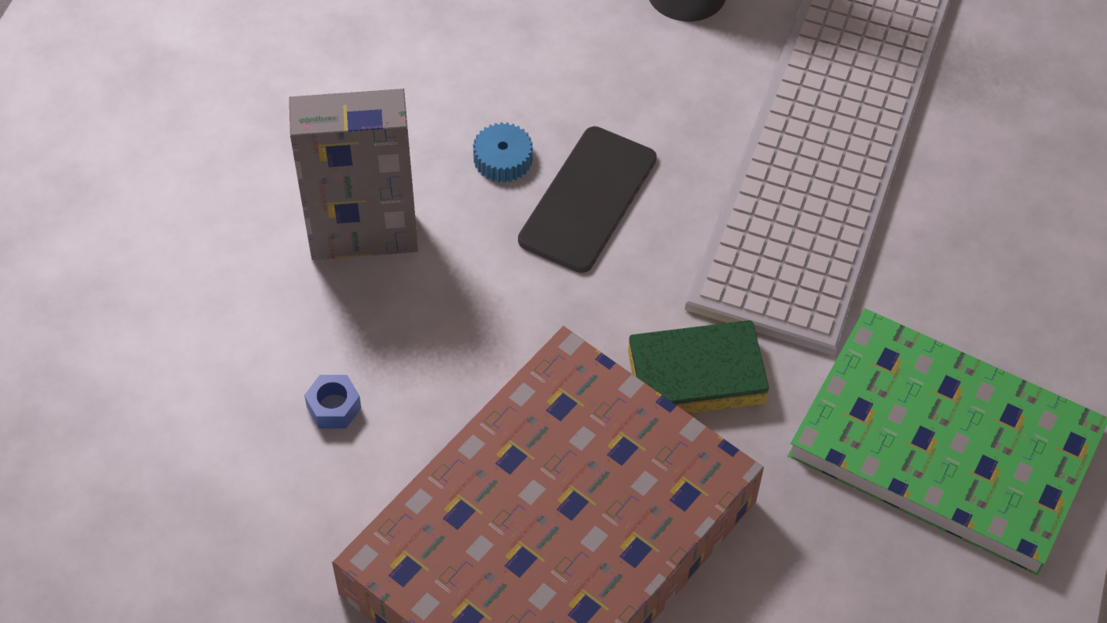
Relative to the camera, is point (1104, 614) nearer than the gear at (503, 152)?

no

What's the range from the camera to the box at (354, 172)?

4.9 feet.

From the camera, how far is the nut at (330, 388)?

Depth: 5.0 feet.

how far is it the gear at (503, 152) to the box at (354, 172)

I'd say 0.6 feet.

the depth at point (118, 462)?

About 4.9 feet from the camera.

distance camera point (597, 122)

The camera is 5.5 feet from point (597, 122).

I need to know: is point (1060, 402) over 2.6 feet from the camera?

yes

what's the real distance point (553, 187) to point (251, 115)

That's roughly 0.9 feet.

